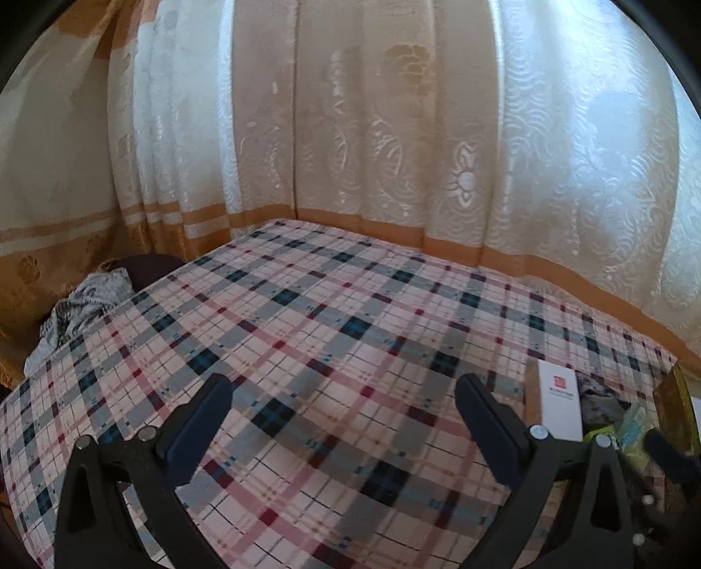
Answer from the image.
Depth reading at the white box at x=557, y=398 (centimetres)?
13.2

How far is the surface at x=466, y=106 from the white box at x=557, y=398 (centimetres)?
29.4

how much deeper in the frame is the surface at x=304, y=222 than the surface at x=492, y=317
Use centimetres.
20.2

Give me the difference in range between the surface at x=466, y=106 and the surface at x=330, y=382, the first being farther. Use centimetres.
2.9

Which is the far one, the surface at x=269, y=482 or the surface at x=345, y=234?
surface at x=345, y=234

